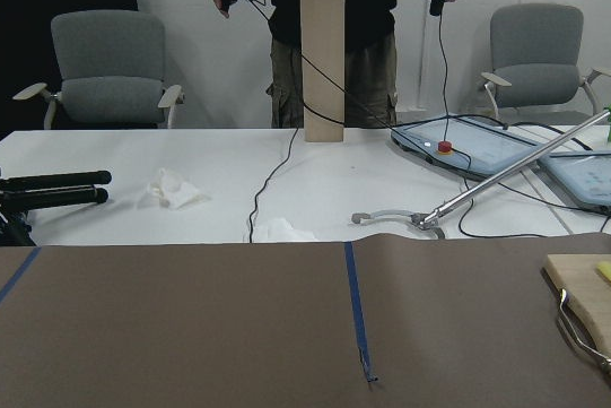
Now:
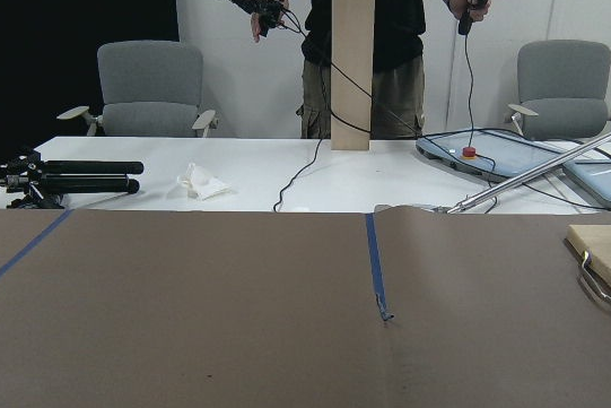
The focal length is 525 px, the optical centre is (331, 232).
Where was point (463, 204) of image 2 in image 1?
[440, 209]
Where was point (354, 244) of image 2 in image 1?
[334, 284]
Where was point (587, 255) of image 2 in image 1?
[565, 294]
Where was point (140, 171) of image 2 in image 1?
[108, 180]
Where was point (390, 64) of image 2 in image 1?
[361, 45]
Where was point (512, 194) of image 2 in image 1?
[488, 194]
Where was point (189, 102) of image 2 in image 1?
[152, 76]
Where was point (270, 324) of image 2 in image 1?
[255, 392]
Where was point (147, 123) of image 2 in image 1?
[109, 100]
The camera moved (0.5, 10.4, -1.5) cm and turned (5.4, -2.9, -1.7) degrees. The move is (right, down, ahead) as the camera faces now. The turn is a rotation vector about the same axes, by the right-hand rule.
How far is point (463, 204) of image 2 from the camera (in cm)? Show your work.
In image 1: (440, 209)
Lens distortion: small
Without the rotation = (440, 209) rotated by (-5.4, 2.9, 1.7) degrees = (468, 262)
Disparity in y = 262 − 204 = 58 px
Pixels from centre = 262 − 232 = 30 px
Depth = (focal length × move down − pixels from centre × move ahead) / disparity = (525 × 10.4 − 30 × (-1.5)) / 58 = (5460 − (-45)) / 58 = 5505 / 58 = 94.9 cm
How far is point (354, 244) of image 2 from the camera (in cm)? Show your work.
In image 1: (334, 284)
Lens distortion: small
Without the rotation = (334, 284) rotated by (-5.4, 2.9, 1.7) degrees = (359, 335)
Disparity in y = 335 − 244 = 91 px
Pixels from centre = 335 − 232 = 103 px
Depth = (focal length × move down − pixels from centre × move ahead) / disparity = (525 × 10.4 − 103 × (-1.5)) / 91 = (5460 − (-154.5)) / 91 = 5614.5 / 91 = 61.7 cm
